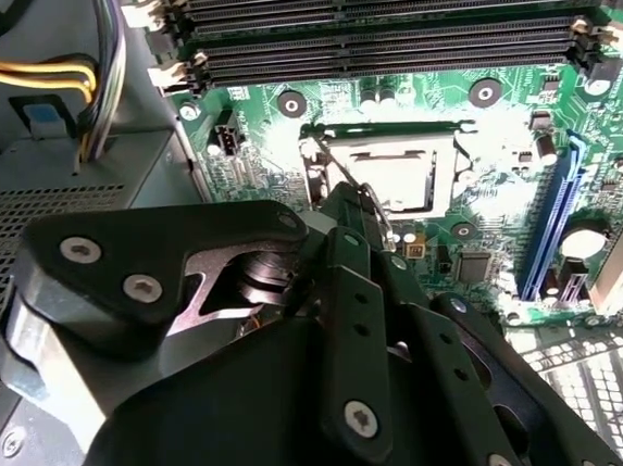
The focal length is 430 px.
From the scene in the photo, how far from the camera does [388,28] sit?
0.472 ft

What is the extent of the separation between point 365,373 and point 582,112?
14.7 cm

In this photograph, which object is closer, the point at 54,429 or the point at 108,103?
the point at 54,429

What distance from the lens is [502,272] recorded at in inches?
9.15

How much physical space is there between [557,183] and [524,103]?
3.9 cm

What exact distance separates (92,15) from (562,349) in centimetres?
29.5

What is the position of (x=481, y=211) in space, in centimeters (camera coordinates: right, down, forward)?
(8.1, -1.0, 20.3)

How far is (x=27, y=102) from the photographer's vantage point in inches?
7.77

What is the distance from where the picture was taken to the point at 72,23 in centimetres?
17.1

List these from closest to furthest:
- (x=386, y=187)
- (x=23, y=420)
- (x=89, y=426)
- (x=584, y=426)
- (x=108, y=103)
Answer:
(x=89, y=426) < (x=584, y=426) < (x=23, y=420) < (x=108, y=103) < (x=386, y=187)

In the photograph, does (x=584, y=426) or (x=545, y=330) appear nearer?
(x=584, y=426)

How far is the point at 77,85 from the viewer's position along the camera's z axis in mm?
143

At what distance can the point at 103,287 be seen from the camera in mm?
71

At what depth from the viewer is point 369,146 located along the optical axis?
0.586 ft

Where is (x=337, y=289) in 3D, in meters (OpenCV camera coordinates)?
(0.006, 0.012, 0.093)

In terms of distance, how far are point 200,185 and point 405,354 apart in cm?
15.4

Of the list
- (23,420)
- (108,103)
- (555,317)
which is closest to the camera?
(23,420)

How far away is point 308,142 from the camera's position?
0.182m

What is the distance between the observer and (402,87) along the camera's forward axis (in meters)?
0.163

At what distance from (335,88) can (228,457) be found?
141mm

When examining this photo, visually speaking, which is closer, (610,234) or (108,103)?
(108,103)

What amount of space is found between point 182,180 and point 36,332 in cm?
14.1

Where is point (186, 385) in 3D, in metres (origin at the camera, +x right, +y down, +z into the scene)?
(-0.019, 0.023, 0.065)
